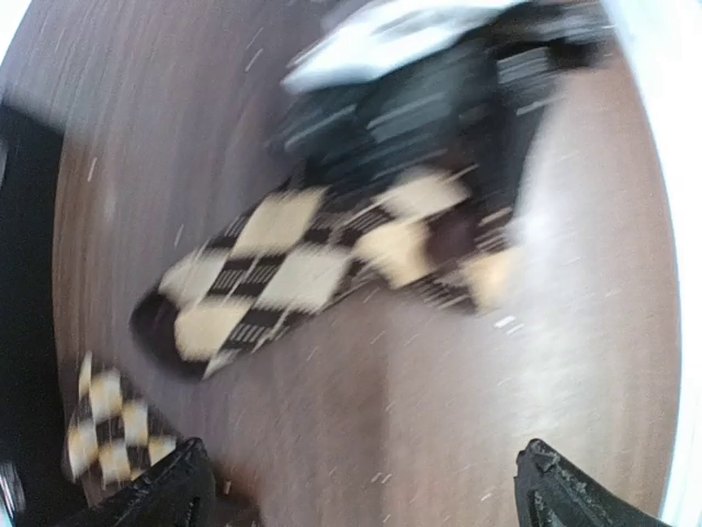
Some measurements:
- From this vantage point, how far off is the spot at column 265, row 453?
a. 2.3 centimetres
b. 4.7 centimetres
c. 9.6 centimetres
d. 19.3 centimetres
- d. 19.3 centimetres
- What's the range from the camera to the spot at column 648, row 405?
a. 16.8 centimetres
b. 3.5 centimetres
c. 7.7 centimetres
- a. 16.8 centimetres
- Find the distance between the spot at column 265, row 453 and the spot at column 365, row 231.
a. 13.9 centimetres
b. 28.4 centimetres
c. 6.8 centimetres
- a. 13.9 centimetres
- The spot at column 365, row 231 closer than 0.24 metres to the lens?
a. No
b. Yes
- b. Yes
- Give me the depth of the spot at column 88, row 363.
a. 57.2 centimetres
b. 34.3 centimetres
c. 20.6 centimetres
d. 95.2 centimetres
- c. 20.6 centimetres
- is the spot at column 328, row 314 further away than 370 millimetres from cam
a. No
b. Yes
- a. No
